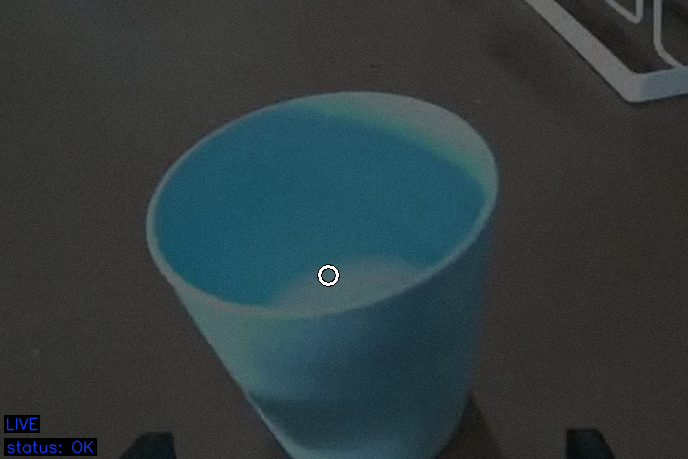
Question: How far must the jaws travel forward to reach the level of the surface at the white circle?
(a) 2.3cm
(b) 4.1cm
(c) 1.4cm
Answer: b

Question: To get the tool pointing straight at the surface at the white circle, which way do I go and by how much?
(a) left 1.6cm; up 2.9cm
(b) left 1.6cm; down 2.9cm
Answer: a

